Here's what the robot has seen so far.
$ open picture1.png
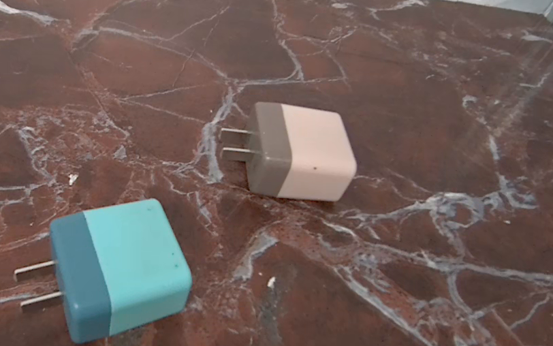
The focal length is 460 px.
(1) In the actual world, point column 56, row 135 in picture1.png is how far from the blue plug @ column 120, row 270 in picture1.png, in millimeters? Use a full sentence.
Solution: A string stretched from point column 56, row 135 in picture1.png to the blue plug @ column 120, row 270 in picture1.png would measure 101 millimeters.
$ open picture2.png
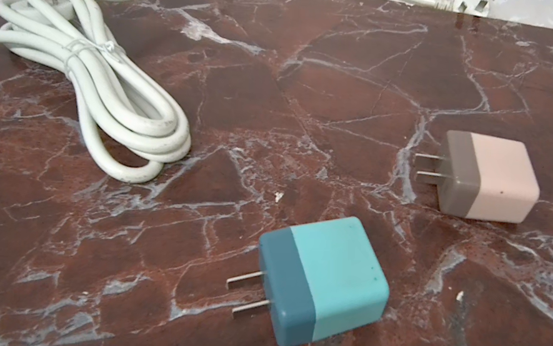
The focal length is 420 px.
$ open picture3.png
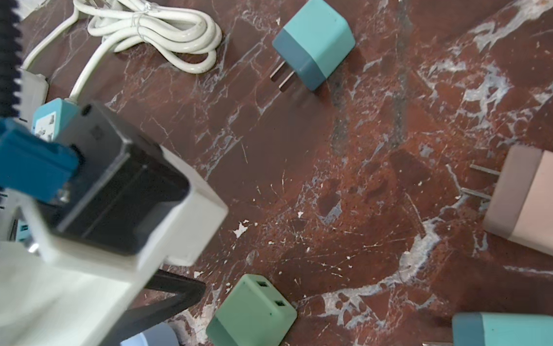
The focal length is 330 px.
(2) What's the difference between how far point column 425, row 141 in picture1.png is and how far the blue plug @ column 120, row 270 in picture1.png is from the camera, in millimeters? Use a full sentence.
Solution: Point column 425, row 141 in picture1.png is farther from the camera than the blue plug @ column 120, row 270 in picture1.png by 147 millimeters.
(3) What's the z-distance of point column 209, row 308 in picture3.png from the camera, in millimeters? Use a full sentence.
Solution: The camera sees point column 209, row 308 in picture3.png at a depth of 252 millimeters.
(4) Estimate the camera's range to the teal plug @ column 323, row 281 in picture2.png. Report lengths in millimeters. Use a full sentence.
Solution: Looking through the camera, the teal plug @ column 323, row 281 in picture2.png is about 162 millimeters away.
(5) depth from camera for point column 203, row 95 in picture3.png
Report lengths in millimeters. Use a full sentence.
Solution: Measured from the camera, point column 203, row 95 in picture3.png is 322 millimeters away.
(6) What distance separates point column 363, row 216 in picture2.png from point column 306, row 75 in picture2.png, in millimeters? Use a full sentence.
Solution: A string stretched from point column 363, row 216 in picture2.png to point column 306, row 75 in picture2.png would measure 122 millimeters.
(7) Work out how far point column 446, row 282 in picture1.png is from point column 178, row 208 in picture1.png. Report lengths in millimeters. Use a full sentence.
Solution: The distance from point column 446, row 282 in picture1.png to point column 178, row 208 in picture1.png is 125 millimeters.
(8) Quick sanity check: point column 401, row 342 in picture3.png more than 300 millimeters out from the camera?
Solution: No
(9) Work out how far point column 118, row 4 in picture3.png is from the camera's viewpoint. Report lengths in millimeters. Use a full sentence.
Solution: From the lens, point column 118, row 4 in picture3.png is about 385 millimeters away.
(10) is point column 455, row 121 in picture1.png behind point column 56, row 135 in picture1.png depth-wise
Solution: Yes
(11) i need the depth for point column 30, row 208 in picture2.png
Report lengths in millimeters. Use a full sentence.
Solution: Measured from the camera, point column 30, row 208 in picture2.png is 223 millimeters away.
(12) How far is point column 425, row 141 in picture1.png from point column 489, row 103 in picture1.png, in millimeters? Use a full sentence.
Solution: Point column 425, row 141 in picture1.png and point column 489, row 103 in picture1.png sit about 73 millimeters from each other.
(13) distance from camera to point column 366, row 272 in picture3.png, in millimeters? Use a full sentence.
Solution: The estimated depth of point column 366, row 272 in picture3.png from the camera is 196 millimeters.
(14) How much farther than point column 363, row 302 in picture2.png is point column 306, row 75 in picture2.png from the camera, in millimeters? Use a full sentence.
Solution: The extra depth of point column 306, row 75 in picture2.png over point column 363, row 302 in picture2.png is 143 millimeters.
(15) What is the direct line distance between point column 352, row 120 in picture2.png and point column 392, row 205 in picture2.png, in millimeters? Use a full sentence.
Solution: The actual distance between point column 352, row 120 in picture2.png and point column 392, row 205 in picture2.png is close to 70 millimeters.
